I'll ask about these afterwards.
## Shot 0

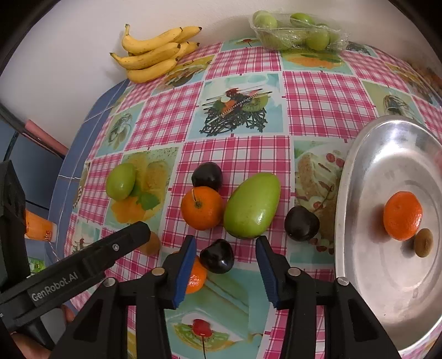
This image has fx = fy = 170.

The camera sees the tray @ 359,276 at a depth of 9 cm.
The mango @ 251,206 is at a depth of 11 cm.
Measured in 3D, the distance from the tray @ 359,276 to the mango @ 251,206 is 11 cm.
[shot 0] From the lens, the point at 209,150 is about 18 cm away.
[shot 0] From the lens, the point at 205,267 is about 12 cm away.
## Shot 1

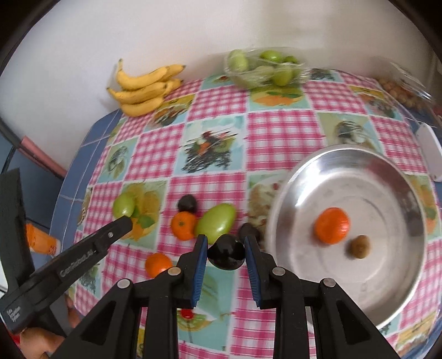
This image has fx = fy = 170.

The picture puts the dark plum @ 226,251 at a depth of 11 cm.
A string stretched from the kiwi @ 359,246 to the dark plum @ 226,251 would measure 15 cm.
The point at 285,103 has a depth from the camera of 26 cm.
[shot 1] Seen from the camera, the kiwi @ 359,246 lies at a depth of 13 cm.
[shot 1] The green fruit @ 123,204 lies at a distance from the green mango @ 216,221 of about 16 cm.
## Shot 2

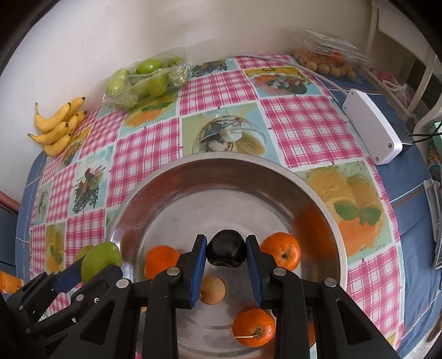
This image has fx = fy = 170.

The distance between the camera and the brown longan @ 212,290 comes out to 12 cm.
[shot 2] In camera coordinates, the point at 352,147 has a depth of 17 cm.
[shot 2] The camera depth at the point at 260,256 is 9 cm.
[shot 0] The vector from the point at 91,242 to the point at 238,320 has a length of 24 cm.
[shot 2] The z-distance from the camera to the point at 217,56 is 29 cm.
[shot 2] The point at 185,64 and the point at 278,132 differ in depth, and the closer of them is the point at 278,132.
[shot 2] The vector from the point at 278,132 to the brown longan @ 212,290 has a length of 19 cm.
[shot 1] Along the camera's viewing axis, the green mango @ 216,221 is 18 cm out.
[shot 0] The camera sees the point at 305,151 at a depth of 14 cm.
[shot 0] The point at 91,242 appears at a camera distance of 20 cm.
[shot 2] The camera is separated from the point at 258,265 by 8 cm.
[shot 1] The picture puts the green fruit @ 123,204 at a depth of 24 cm.
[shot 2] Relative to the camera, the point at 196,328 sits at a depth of 13 cm.
